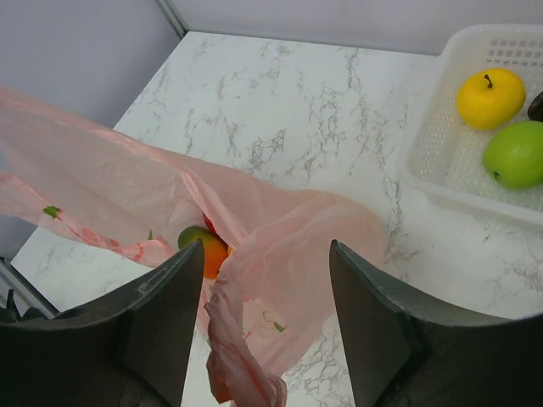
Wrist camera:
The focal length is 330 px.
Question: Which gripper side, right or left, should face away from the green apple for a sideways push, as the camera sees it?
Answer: Left.

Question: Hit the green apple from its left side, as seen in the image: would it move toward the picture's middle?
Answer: No.

